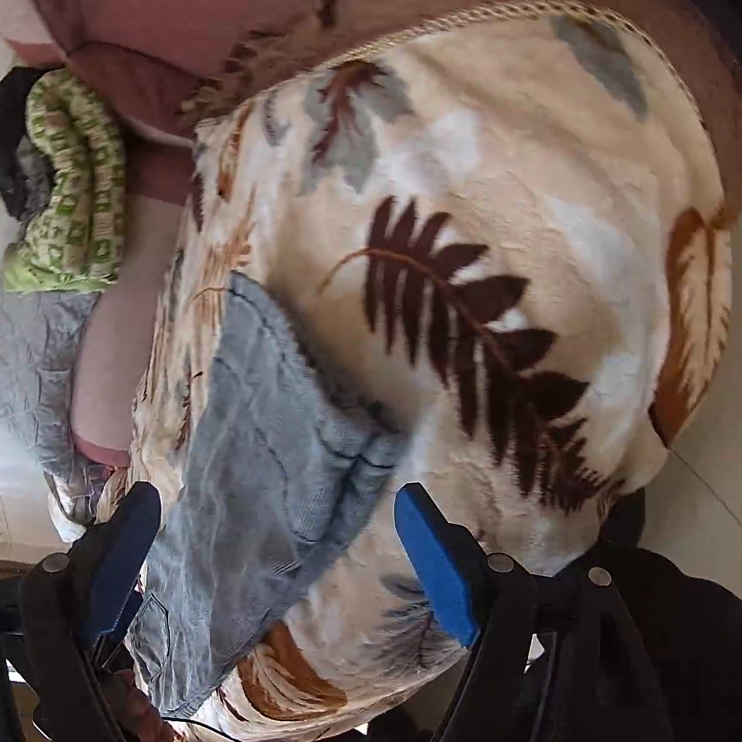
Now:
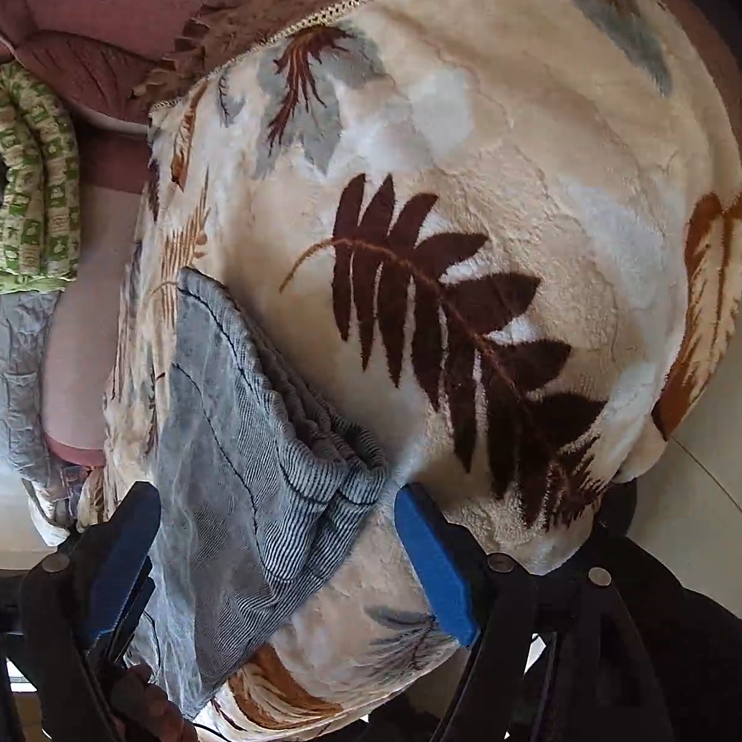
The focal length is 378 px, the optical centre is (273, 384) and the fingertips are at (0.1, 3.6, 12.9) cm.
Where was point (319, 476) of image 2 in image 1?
[348, 433]
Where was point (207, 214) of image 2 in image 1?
[252, 227]
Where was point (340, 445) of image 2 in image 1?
[365, 415]
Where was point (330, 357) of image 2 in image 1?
[358, 347]
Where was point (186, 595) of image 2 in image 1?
[206, 578]
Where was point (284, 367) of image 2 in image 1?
[320, 354]
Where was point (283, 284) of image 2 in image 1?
[320, 288]
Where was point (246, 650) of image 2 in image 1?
[262, 625]
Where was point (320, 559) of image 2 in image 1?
[341, 524]
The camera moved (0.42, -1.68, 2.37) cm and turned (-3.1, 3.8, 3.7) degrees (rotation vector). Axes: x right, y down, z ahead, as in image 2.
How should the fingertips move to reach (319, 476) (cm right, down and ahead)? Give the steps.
Match in image 1: (348, 433)
Lens distortion: small
Without the rotation = (348, 433) rotated by (3.1, -3.8, -3.7) degrees = (324, 408)
Shift in y = 408 - 476 = -68 px
Pixels from centre = 408 - 384 = 24 px
Depth = (focal length * move down - pixels from centre * move ahead) / shift = (378 * (-1.68) - 24 * 2.37) / (-68) = (-635.04 - 56.88) / (-68) = -691.92 / (-68) = 10.2 cm
Right of the camera = (x - centre x) * depth / focal length = (319 - 273) * 10.2 / 378 = 1.2 cm
Down from the camera = (y - centre y) * depth / focal length = (476 - 384) * 10.2 / 378 = 2.5 cm
From the fingertips = (right, down, depth) - fingertips = (1.2, 2.5, 10.2) - (0.1, 3.6, 12.9) = (1.1, -1.1, -2.7) cm
Between the fingers? maybe
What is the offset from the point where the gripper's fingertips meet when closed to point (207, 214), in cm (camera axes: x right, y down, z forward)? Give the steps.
Match in image 1: (252, 227)
Lens distortion: too large to triangulate
Estimated depth ≈ 27.6 cm
Right of the camera ≈ -5.3 cm
Down from the camera ≈ -13.5 cm
From the fingertips = (right, down, depth) - fingertips = (-5.3, -13.5, 27.6) - (0.1, 3.6, 12.9) = (-5.4, -17.1, 14.7) cm
Between the fingers? no
